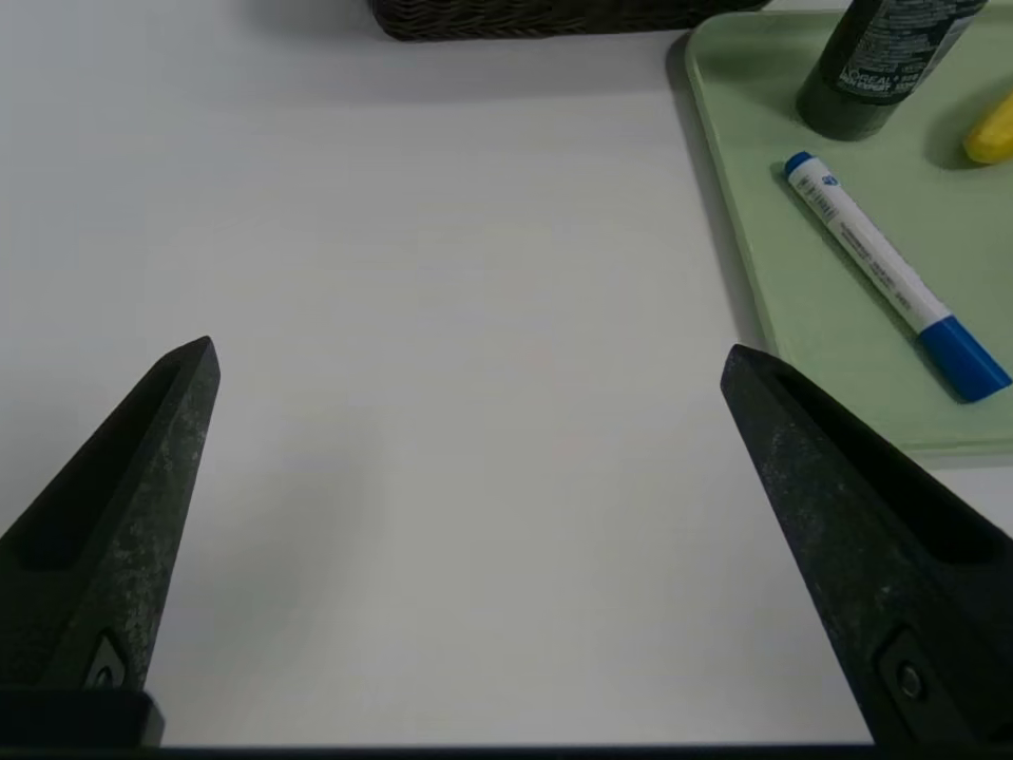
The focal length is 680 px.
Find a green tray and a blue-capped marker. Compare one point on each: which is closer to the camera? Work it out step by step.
Green tray: pixel (987, 225), depth ≈ 33.9 cm
Blue-capped marker: pixel (962, 360), depth ≈ 29.5 cm
Depths: 29.5 < 33.9
Closer: blue-capped marker
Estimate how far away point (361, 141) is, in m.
0.369
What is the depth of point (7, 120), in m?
0.377
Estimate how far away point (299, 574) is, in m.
0.275
